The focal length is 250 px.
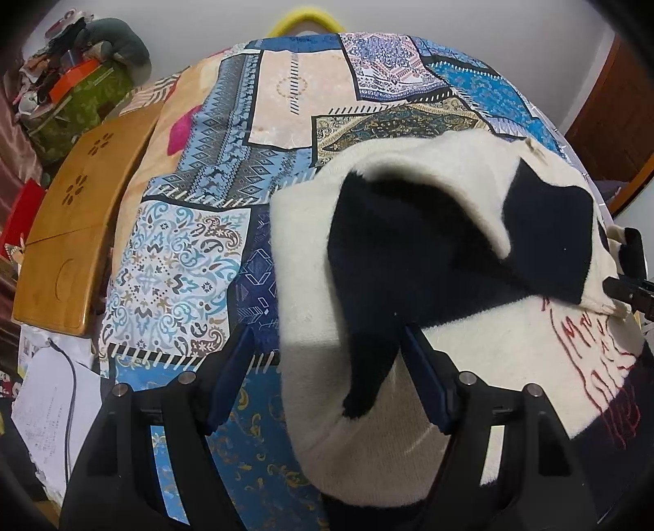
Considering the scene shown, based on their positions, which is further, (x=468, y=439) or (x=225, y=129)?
(x=225, y=129)

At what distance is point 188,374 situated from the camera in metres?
0.073

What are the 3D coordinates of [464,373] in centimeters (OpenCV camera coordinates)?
(4.9, 4.0, 7.4)

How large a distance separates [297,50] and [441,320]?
0.561m

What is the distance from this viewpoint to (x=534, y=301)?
0.123 meters

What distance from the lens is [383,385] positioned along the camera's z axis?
0.101 m

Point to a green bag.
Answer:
(85, 97)

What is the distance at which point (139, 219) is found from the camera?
185mm

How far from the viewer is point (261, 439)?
0.393 ft

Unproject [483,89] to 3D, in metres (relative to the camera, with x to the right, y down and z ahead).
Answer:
(0.336, -0.374, 0.364)

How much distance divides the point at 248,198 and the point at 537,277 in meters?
0.254

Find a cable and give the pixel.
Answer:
(73, 394)

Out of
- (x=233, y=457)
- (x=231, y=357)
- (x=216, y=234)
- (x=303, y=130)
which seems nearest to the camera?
(x=231, y=357)

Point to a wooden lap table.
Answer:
(77,228)

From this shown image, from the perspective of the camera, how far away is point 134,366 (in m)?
0.141

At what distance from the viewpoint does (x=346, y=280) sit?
119 millimetres

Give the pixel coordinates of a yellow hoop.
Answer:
(301,17)

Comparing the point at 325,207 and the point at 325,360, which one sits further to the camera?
the point at 325,207

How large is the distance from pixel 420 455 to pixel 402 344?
0.189 feet

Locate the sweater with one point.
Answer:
(408,244)

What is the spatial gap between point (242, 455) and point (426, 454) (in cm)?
10.9

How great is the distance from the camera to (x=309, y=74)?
356 mm
